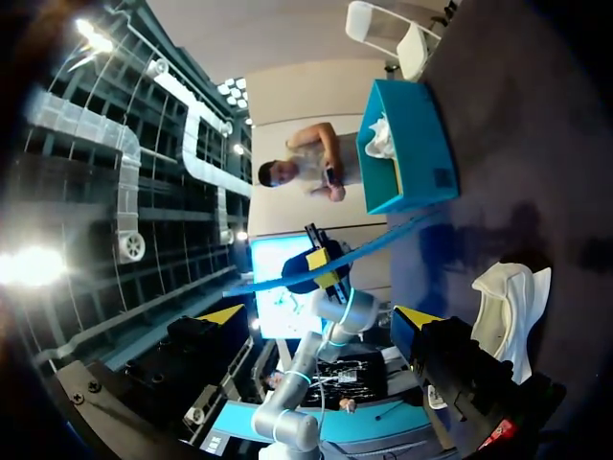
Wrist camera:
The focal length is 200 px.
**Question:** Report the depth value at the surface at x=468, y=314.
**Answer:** roughly 32.7 cm

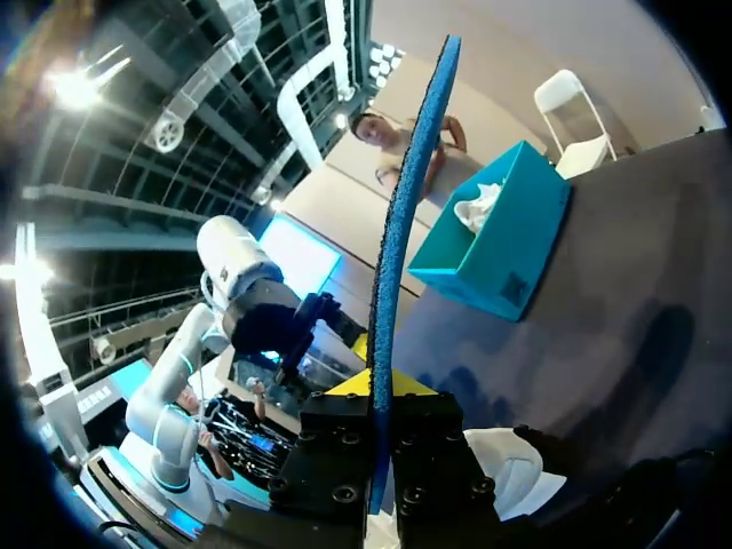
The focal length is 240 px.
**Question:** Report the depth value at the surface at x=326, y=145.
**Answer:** roughly 514.8 cm

